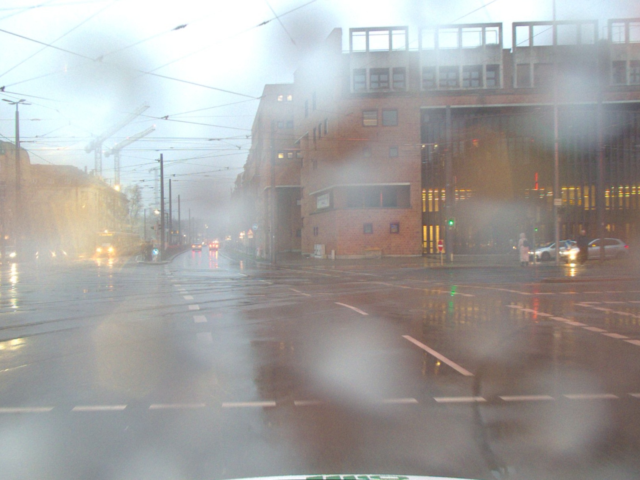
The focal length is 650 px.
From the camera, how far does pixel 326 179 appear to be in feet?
207

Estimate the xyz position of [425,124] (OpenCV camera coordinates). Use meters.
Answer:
(9.60, -10.06, 58.79)

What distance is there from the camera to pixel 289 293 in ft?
66.7

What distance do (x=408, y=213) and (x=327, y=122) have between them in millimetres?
11614

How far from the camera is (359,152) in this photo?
194 feet

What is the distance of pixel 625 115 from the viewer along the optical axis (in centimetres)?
5468

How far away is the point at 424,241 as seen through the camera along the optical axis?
194 ft

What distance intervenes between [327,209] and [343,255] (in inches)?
581

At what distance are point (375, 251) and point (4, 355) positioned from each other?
4899cm

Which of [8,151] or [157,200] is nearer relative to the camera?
[8,151]

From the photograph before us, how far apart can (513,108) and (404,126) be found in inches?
404

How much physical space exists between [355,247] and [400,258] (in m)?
4.18

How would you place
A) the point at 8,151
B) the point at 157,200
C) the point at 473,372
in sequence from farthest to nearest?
1. the point at 157,200
2. the point at 8,151
3. the point at 473,372

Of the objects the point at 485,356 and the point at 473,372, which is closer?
the point at 473,372

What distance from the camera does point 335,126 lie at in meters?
59.2

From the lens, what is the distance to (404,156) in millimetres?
58662

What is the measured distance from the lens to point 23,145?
28051 millimetres

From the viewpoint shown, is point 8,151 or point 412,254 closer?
point 8,151

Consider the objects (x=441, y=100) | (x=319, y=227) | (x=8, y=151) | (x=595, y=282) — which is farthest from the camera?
(x=319, y=227)

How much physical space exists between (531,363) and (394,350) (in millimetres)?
1909

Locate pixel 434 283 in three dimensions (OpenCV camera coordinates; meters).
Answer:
(4.06, 1.47, 22.82)

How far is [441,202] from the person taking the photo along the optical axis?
58.2 m

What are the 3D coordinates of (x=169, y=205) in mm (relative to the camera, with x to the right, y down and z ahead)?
(-11565, -2563, 49738)
